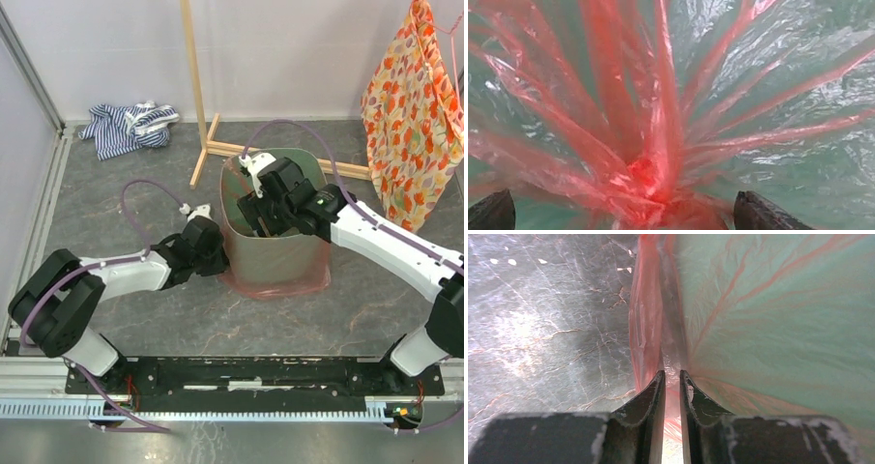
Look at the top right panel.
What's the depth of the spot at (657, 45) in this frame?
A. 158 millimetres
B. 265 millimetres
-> A
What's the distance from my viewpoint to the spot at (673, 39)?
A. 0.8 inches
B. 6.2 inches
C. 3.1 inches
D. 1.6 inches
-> B
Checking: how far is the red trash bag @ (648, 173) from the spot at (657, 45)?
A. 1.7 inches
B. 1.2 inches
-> A
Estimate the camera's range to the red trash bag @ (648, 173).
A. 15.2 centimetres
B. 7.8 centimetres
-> A
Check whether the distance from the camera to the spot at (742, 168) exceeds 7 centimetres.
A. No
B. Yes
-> B
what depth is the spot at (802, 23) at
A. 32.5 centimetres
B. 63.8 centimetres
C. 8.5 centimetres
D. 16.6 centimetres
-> D
